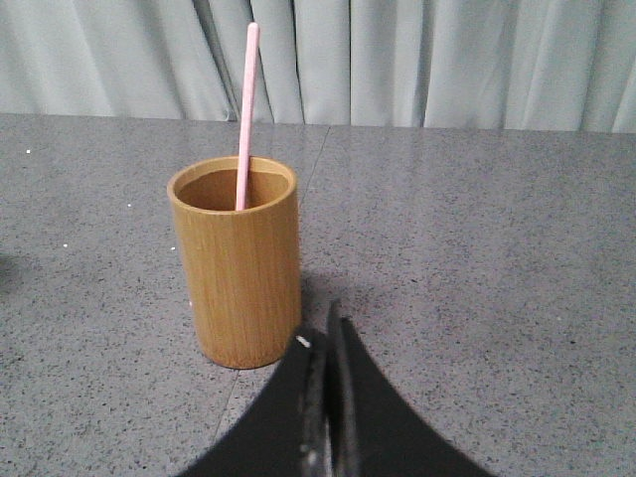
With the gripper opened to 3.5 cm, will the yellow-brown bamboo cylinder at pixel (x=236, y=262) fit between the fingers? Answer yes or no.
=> no
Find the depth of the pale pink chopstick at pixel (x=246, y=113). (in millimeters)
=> It's about 324 mm away.
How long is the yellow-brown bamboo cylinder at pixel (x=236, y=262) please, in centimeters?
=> Roughly 14.8 cm at its longest.
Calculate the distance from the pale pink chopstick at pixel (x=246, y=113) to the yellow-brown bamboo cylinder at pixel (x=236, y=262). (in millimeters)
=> Looks like 101 mm.
